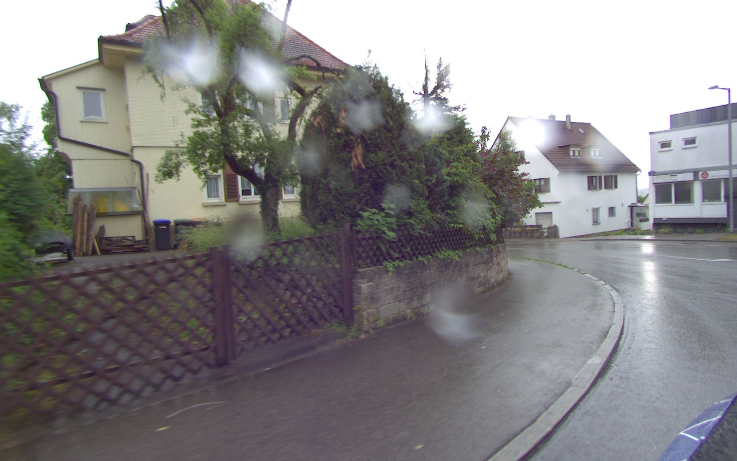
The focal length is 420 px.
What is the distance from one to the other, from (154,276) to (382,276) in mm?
3424

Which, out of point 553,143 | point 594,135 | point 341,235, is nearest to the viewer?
point 341,235

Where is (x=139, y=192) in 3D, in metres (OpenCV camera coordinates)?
(-8.21, -1.33, 14.86)

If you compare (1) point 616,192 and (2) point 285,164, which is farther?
(1) point 616,192

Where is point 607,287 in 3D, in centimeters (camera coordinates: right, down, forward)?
(575, 133, 1032)

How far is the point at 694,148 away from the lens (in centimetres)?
2894

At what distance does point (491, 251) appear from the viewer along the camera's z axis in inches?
421

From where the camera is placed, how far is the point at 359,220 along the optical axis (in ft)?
22.1

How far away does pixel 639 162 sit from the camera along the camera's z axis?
45.0 metres

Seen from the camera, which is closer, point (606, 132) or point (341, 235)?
point (341, 235)

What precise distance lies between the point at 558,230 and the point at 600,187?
758cm

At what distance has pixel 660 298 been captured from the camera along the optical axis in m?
9.18

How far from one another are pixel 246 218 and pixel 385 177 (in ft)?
15.0

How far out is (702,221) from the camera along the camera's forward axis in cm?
2898

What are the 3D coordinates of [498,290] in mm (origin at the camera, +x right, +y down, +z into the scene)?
(3102, 1368, 10160)

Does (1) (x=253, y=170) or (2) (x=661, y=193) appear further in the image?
(2) (x=661, y=193)

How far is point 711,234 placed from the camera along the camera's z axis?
24279 millimetres

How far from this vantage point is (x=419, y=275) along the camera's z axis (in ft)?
23.9

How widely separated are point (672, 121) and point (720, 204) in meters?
6.65

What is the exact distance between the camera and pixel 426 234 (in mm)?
7723

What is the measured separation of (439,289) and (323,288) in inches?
92.1

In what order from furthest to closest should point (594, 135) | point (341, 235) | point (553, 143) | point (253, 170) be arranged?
1. point (594, 135)
2. point (553, 143)
3. point (253, 170)
4. point (341, 235)

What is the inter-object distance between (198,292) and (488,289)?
6.43m
